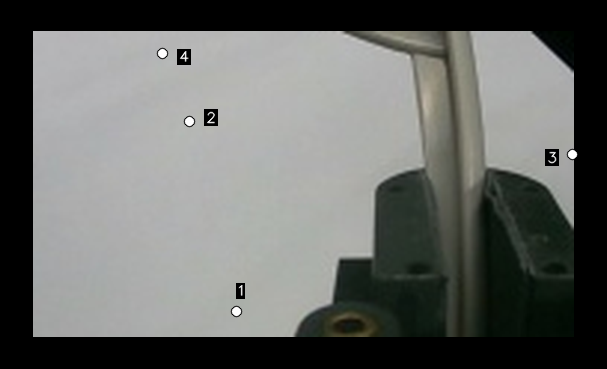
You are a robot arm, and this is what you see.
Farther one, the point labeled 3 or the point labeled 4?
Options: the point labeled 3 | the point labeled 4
the point labeled 3

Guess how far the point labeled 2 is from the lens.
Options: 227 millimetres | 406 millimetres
406 millimetres

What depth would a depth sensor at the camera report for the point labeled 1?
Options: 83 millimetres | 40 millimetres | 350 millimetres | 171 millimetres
350 millimetres

